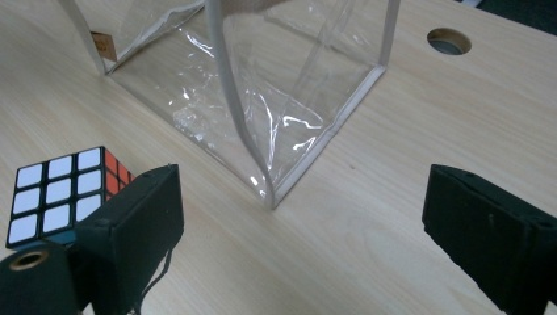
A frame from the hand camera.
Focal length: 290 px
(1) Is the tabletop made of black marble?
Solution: No, the tabletop is light wood-grain.
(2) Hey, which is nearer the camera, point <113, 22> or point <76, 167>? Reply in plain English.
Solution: Point <76, 167>, by the look of it.
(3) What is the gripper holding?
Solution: Nothing is held between the gripper's open jaws.
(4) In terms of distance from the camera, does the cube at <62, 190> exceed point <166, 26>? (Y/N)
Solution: N
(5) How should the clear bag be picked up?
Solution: Gently pinch its edge trim
